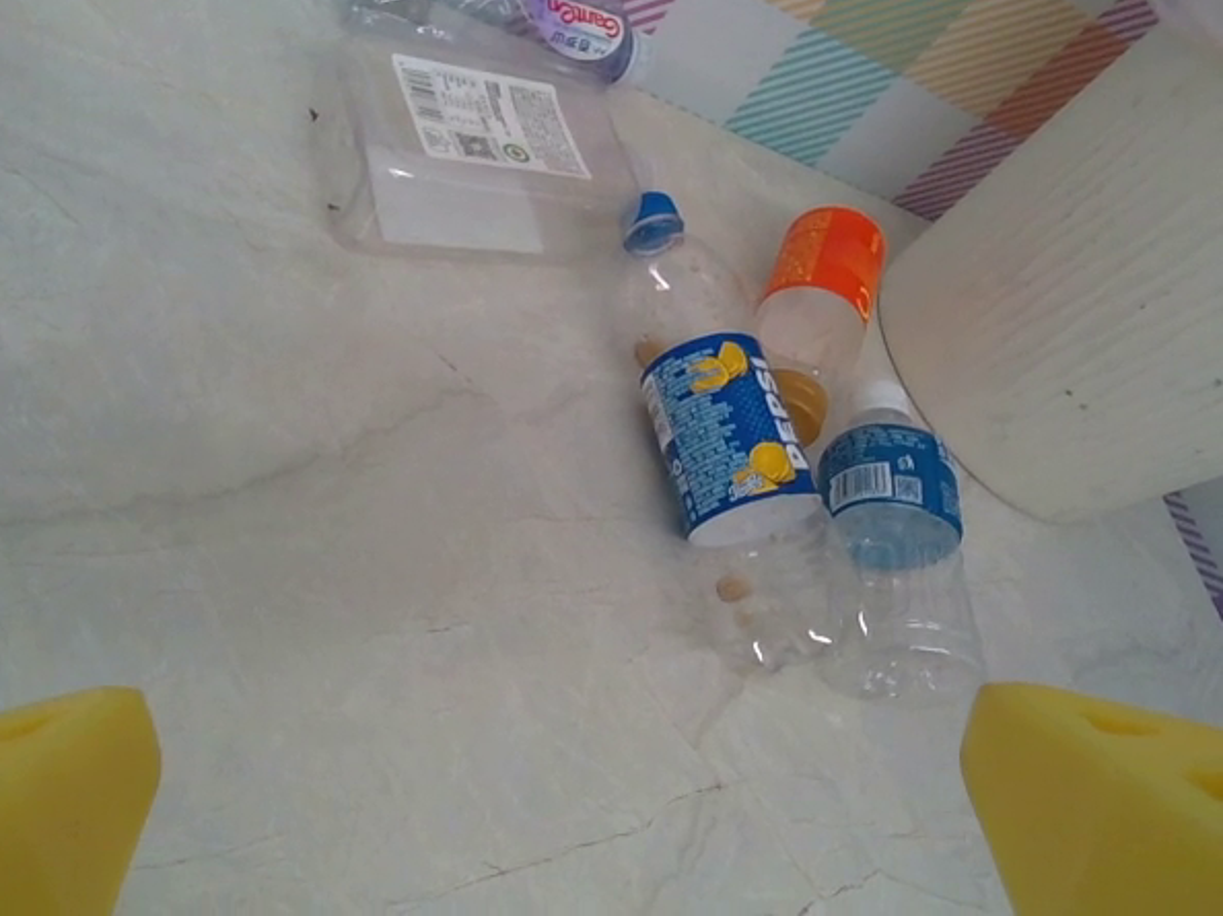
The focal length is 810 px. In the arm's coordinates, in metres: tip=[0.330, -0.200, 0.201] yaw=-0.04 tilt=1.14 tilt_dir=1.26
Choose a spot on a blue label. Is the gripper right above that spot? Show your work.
Blue label: pixel (731, 451)
Going straight down, the gripper lands at: (228, 879)
Gap right in the image ≈ 0.152 m
Gap up in the image ≈ 0.154 m
Image right, in the arm's axes = (cos(yaw), sin(yaw)) = (cos(-0.04), sin(-0.04)) = (0.999, -0.040)
Image up, in the arm's axes = (-sin(yaw), cos(yaw)) = (0.040, 0.999)
Move = gap right · image right + gap up · image up = 0.152 · (0.999, -0.040) + 0.154 · (0.040, 0.999) = (0.158, 0.148) m
Goal = tip + move = (0.330, -0.200) + (0.158, 0.148) = (0.488, -0.052) m
Length of the move = √(0.158² + 0.148²) = 0.216 m
Lined up (within 0.02 m)? 0.216 ≥ 0.02, so no
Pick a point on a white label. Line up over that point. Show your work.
White label: pixel (484, 118)
Going straight down, the gripper lands at: (228, 879)
Gap right in the image ≈ 0.032 m
Gap up in the image ≈ 0.290 m
Image right, in the arm's axes = (cos(yaw), sin(yaw)) = (cos(-0.04), sin(-0.04)) = (0.999, -0.040)
Image up, in the arm's axes = (-sin(yaw), cos(yaw)) = (0.040, 0.999)
Move = gap right · image right + gap up · image up = 0.032 · (0.999, -0.040) + 0.290 · (0.040, 0.999) = (0.044, 0.288) m
Goal = tip + move = (0.330, -0.200) + (0.044, 0.288) = (0.374, 0.088) m
Length of the move = √(0.044² + 0.288²) = 0.291 m
Already lined up (within 0.02 m)? 0.291 ≥ 0.02, so no
